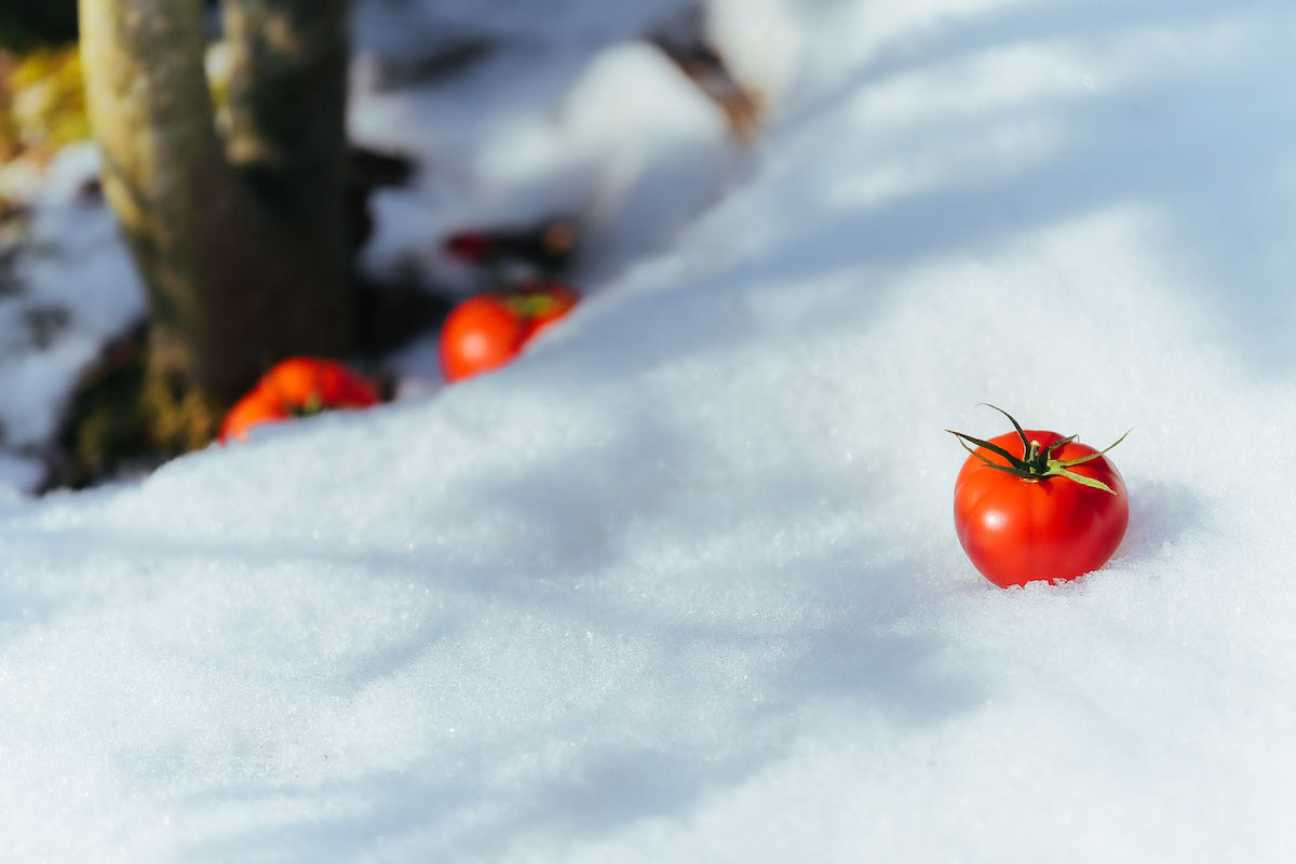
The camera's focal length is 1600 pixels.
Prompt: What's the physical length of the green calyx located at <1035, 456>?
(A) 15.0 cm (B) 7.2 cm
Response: B

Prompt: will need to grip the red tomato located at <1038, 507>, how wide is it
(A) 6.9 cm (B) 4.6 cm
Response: A

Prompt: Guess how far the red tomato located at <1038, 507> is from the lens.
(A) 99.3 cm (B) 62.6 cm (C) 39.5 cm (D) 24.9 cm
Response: B

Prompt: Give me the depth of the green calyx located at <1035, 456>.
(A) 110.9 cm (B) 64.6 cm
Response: B

